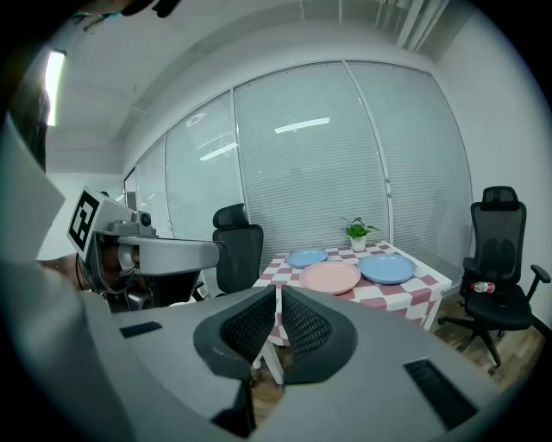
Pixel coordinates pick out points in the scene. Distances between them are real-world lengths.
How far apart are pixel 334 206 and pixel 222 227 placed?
88.5 centimetres

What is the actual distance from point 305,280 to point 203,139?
4.936 feet

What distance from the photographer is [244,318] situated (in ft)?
0.205

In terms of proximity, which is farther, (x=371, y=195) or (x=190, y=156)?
(x=190, y=156)

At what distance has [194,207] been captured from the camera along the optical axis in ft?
3.965

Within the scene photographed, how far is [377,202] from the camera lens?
0.808 meters

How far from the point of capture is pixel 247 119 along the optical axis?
967 millimetres

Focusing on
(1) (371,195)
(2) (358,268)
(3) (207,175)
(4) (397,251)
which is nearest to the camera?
(2) (358,268)

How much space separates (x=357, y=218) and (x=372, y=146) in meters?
0.566

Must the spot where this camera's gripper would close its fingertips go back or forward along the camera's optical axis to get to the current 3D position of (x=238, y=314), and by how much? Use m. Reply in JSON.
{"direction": "back", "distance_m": 0.047}

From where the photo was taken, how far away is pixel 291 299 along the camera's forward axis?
8.7 centimetres

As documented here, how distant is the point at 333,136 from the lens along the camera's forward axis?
32.62 inches

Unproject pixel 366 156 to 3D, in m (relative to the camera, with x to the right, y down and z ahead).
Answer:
(0.649, -0.465, 0.787)

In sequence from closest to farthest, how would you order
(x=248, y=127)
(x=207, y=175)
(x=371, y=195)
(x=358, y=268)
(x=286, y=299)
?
(x=286, y=299) → (x=358, y=268) → (x=371, y=195) → (x=248, y=127) → (x=207, y=175)

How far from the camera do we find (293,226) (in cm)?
99.6

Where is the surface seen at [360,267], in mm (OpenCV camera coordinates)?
(380, 213, 513)

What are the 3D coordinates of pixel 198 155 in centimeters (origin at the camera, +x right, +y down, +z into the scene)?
(-79.8, -65.7, 112.8)

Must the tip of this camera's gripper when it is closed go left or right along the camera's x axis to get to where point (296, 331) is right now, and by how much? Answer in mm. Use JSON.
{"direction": "right", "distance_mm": 21}

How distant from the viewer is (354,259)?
644mm

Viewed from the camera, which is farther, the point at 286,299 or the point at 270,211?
the point at 270,211

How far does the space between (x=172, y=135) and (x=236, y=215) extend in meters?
1.526

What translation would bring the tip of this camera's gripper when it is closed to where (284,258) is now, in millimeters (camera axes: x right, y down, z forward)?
(55, 212, 773)

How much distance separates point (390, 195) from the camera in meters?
0.751

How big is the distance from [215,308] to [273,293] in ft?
0.161

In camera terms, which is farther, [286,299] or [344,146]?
[344,146]

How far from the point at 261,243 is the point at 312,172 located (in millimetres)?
633

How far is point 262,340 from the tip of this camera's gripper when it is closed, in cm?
4.9
